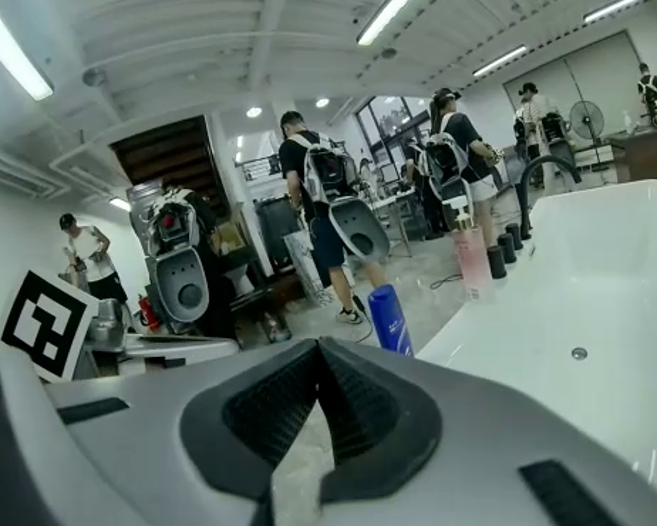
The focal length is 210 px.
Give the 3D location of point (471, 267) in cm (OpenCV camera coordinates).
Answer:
(31.8, 1.8, 43.6)

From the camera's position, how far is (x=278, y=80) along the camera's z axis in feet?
6.955

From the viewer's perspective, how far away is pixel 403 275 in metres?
2.156

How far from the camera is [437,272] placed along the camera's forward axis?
1920mm

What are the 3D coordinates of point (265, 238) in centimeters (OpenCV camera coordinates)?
(-79.7, -30.3, 262.1)

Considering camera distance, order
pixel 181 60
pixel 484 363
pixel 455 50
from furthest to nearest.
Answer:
1. pixel 455 50
2. pixel 181 60
3. pixel 484 363

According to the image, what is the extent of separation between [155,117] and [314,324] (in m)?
2.702

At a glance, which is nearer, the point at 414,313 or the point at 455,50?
the point at 414,313

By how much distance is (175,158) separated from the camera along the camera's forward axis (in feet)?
7.701

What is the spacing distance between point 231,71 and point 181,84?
0.581 m

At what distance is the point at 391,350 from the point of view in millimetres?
324

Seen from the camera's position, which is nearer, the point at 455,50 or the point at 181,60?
the point at 181,60

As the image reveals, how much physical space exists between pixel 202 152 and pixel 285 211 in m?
1.538

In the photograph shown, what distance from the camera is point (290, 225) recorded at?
2.592 m

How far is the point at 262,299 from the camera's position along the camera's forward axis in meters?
1.962

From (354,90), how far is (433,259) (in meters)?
2.799

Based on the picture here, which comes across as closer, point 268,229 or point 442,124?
point 442,124

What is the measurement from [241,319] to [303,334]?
0.920 metres

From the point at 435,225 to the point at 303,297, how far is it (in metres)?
1.972

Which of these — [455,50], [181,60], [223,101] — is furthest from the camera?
[455,50]

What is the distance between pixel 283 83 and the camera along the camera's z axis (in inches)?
85.27

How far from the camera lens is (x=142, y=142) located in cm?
192.9

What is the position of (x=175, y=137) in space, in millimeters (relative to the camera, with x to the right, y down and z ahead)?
(-2039, -1617, 2161)
